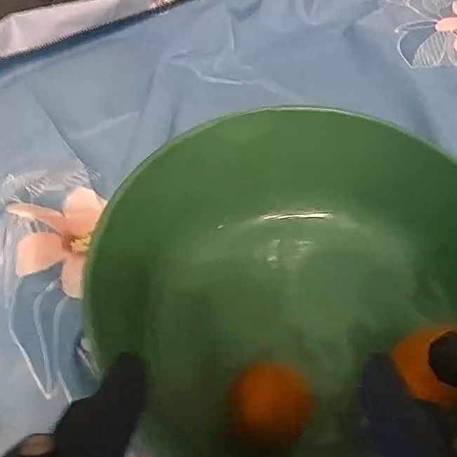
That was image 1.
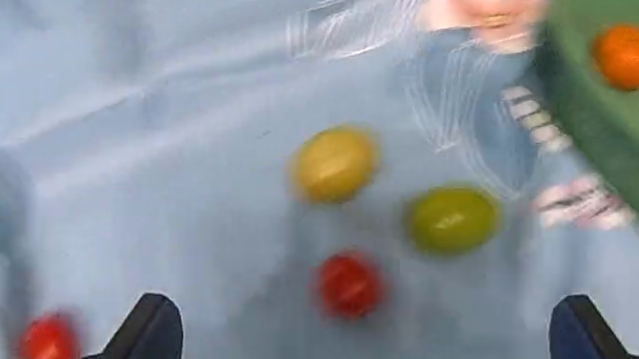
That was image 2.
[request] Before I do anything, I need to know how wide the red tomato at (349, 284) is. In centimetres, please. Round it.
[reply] Around 3 cm across.
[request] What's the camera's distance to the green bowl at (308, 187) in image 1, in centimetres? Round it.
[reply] 27 cm, roughly.
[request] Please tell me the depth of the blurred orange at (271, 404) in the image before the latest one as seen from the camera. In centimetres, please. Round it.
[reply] Looks like 18 cm.
